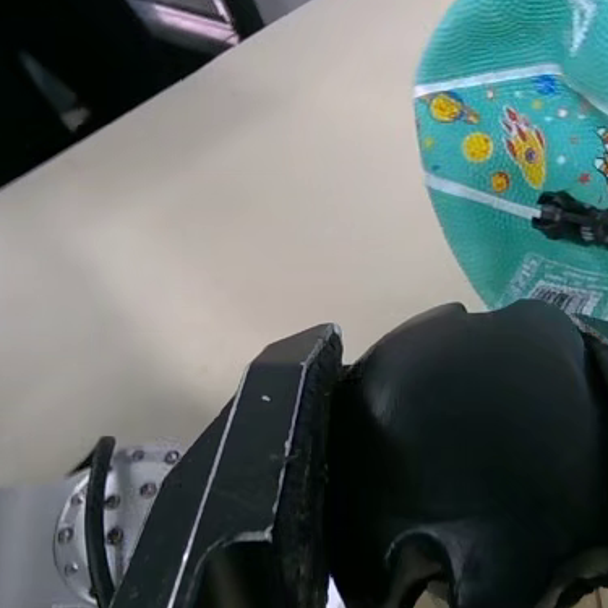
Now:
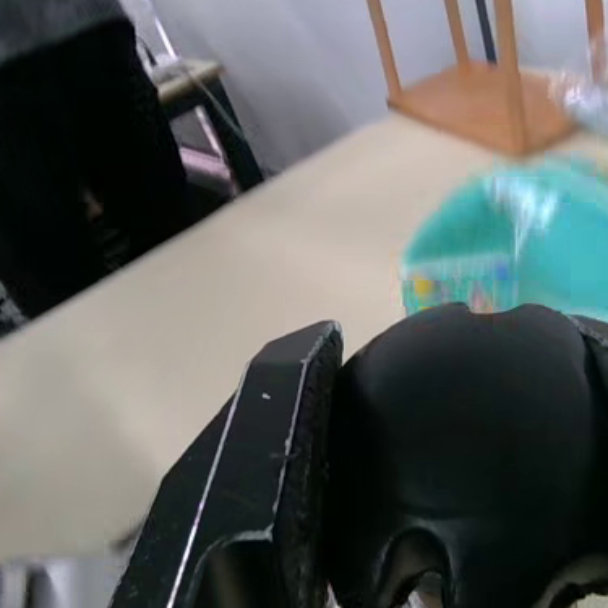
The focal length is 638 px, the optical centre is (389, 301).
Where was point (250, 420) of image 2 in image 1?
on the gripper
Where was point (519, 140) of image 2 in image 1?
out of view
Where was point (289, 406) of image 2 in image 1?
on the gripper
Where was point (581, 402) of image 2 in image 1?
on the gripper
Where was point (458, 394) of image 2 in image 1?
on the gripper
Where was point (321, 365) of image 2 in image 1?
on the gripper
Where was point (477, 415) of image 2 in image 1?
on the gripper
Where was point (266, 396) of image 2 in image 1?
on the gripper
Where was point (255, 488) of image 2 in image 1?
on the gripper
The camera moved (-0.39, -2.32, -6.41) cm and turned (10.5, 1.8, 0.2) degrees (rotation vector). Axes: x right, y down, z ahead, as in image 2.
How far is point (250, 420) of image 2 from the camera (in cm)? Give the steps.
Match in image 1: it moves with the camera, so can't triangulate
Depth ≈ 6.8 cm
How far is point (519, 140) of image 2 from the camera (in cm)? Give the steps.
Match in image 1: out of view, so can't triangulate
Depth ≈ 66.1 cm
